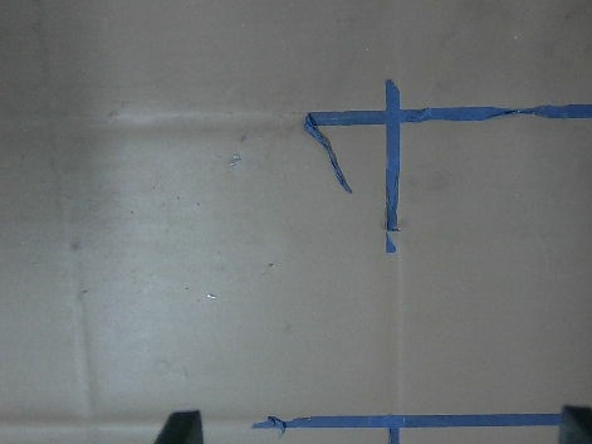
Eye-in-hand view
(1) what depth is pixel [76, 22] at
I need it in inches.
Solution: 17.0
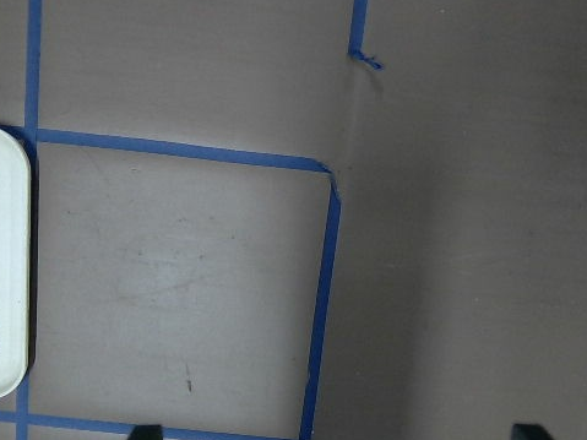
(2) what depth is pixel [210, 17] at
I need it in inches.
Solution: 16.8
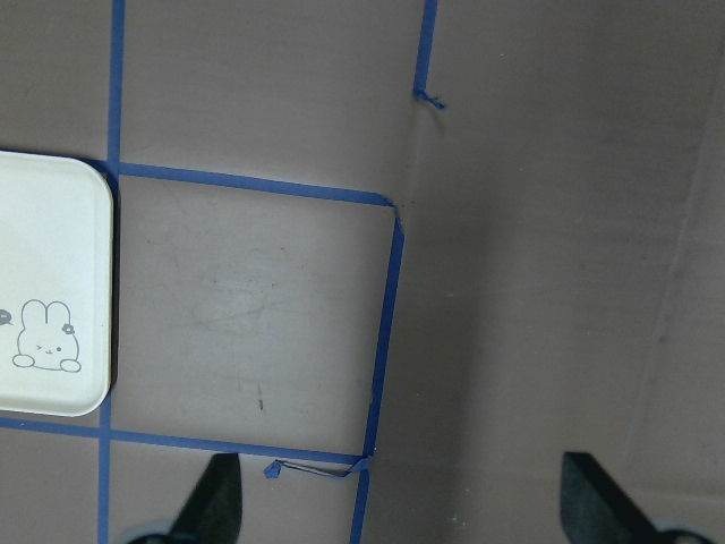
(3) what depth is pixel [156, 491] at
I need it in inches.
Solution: 19.2
